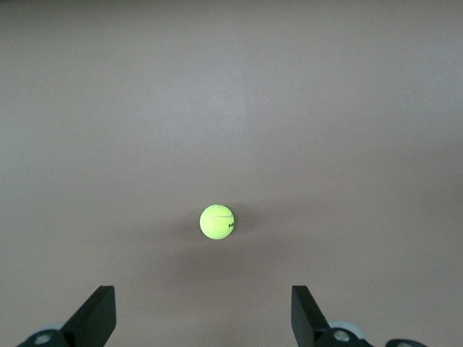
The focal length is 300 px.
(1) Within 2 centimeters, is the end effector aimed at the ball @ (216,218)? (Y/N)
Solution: N
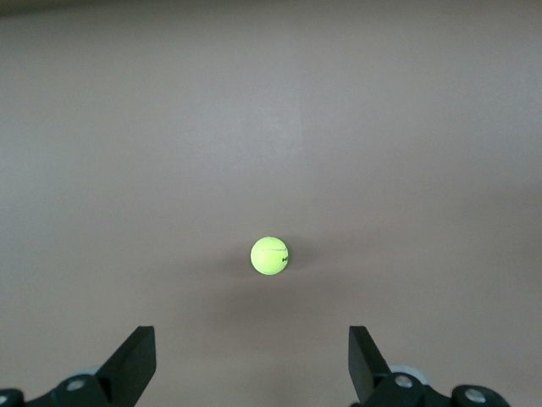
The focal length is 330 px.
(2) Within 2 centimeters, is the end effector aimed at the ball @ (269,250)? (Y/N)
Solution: N
